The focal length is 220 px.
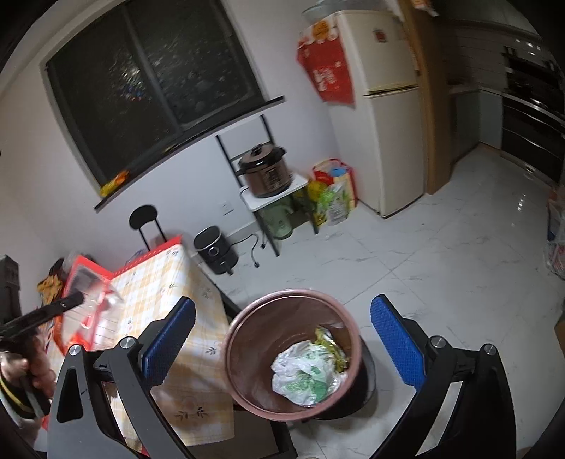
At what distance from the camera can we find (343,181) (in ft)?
4.756

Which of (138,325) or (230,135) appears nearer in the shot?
(138,325)

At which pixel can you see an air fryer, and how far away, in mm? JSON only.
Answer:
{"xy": [215, 251], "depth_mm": 1454}

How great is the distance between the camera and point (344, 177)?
145.9 centimetres

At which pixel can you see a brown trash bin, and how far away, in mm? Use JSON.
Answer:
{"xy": [244, 367], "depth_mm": 380}

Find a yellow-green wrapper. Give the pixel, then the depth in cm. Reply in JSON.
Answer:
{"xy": [330, 344], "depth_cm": 44.4}

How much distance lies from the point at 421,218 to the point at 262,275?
1.187 metres

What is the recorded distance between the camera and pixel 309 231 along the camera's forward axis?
160.0 centimetres

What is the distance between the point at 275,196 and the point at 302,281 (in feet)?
1.748

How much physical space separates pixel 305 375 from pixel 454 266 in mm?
1109

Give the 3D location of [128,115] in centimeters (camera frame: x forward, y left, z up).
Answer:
(106.3, 106.2, 82.8)

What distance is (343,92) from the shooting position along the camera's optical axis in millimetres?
1028

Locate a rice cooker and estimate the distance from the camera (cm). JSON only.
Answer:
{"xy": [267, 171], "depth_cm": 115.6}

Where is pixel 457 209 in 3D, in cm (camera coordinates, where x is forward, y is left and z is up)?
(121.8, -131.1, 19.2)

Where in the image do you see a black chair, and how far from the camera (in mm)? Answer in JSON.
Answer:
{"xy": [143, 216], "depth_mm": 1103}

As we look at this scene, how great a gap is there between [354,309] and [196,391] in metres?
0.919

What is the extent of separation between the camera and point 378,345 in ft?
2.804

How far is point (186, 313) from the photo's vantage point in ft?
0.326

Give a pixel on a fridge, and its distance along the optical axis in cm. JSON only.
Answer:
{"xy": [388, 117], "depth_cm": 97.5}

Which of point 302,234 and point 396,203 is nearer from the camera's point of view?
point 396,203

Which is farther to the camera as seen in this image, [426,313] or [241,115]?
[241,115]

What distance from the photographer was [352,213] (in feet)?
5.202

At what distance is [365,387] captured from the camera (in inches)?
16.75
